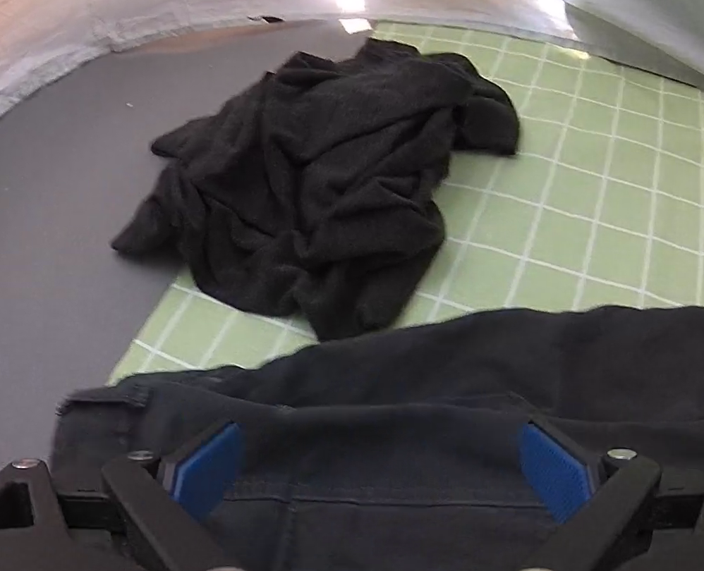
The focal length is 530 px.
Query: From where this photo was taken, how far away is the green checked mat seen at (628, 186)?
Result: ~33.7 cm
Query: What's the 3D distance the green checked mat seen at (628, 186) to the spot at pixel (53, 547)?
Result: ~38.3 cm
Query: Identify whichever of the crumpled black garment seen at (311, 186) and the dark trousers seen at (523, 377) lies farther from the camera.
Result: the crumpled black garment
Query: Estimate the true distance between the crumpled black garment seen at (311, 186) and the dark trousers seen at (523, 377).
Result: ~17.9 cm
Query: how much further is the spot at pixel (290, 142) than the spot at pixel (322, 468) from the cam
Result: ~12.4 cm
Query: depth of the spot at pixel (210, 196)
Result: ~34.1 cm
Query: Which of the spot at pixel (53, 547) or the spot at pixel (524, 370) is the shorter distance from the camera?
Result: the spot at pixel (53, 547)
